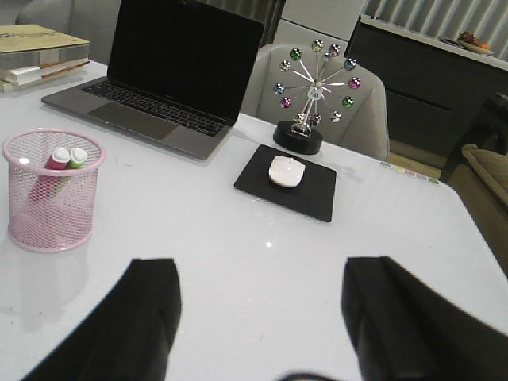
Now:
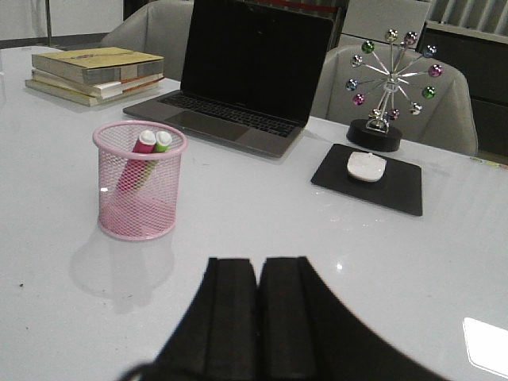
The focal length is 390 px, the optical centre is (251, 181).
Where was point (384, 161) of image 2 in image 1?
[303, 167]
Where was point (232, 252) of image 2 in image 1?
hidden
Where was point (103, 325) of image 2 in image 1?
[10, 344]
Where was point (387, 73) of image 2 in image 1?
[312, 81]
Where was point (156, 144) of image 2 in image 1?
[70, 161]
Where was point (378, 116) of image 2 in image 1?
[302, 120]
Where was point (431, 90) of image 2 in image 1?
[350, 100]
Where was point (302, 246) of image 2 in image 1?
[218, 255]
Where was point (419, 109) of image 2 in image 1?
[338, 117]
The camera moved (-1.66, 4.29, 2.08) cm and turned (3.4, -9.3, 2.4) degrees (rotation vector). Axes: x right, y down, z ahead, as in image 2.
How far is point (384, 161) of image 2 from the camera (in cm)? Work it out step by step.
Match in image 1: (303, 167)
Lens distortion: small
Corrected for the turn = (303, 167) rotated by (-3.4, 9.3, -2.4) degrees = (369, 187)
Parallax in y = 187 - 161 = 26 px
Pixels from centre = 187 - 181 = 6 px
Depth = (focal length * move down - pixels from centre * move ahead) / parallax = (390 * 4.29 - 6 * 2.08) / 26 = (1673.1 - 12.48) / 26 = 1660.62 / 26 = 63.9 cm
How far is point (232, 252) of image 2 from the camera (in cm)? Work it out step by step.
Match in image 1: hidden, so can't triangulate
Depth ~ 41.3 cm
